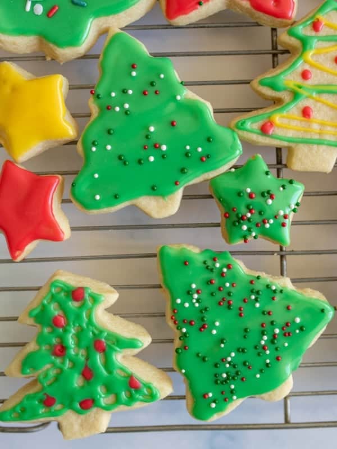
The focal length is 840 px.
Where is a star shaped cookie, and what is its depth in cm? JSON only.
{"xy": [255, 202], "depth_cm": 39.3}
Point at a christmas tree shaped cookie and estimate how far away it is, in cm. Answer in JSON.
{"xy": [145, 135], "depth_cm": 39.7}
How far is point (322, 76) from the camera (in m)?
0.397
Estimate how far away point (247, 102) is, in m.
0.421
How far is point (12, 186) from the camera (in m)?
0.401
